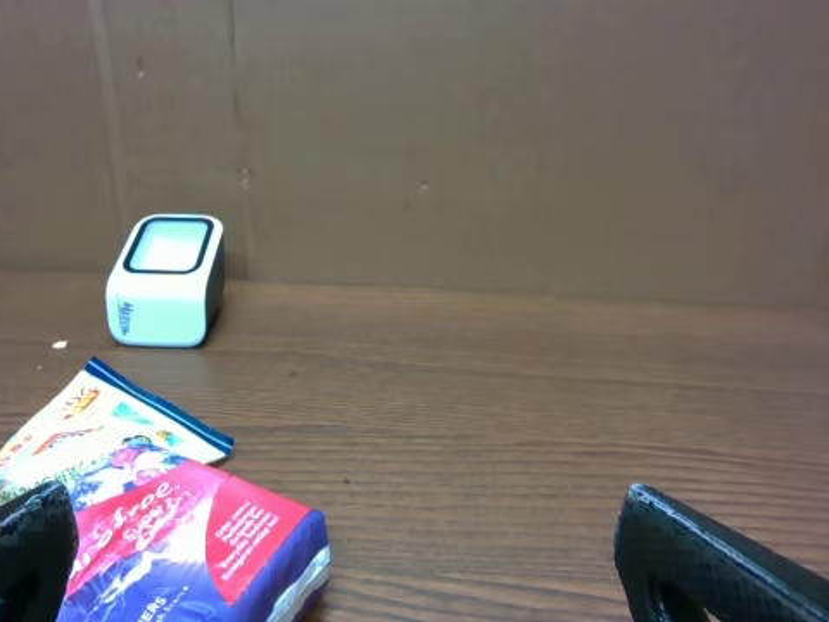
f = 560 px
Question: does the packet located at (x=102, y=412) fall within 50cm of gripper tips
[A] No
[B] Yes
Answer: B

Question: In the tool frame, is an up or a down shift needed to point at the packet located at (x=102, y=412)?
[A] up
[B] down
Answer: B

